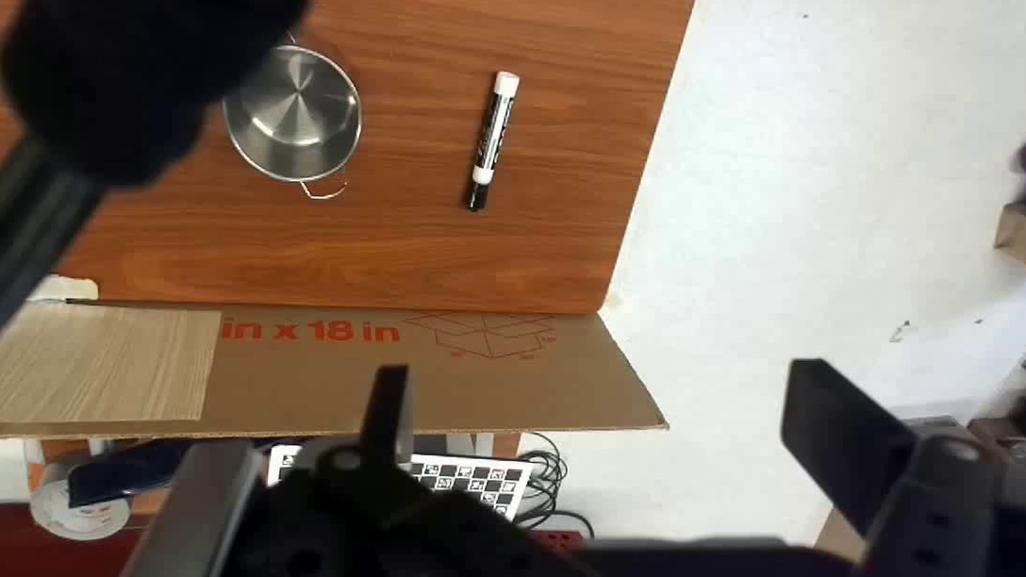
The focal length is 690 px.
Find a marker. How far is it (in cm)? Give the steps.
Location: (507, 80)
Endpoints: (471, 210), (509, 72)
Size in pixels = sqrt((509 - 471)^2 + (210 - 72)^2) = 143 px
True size: about 12.2 cm
Distance from the camera = focal length * true size / size in pixels = 690 * 12.2 / 143 = 58.9 cm
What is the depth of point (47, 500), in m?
0.598
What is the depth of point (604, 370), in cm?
63.2
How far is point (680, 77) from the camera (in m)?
1.251
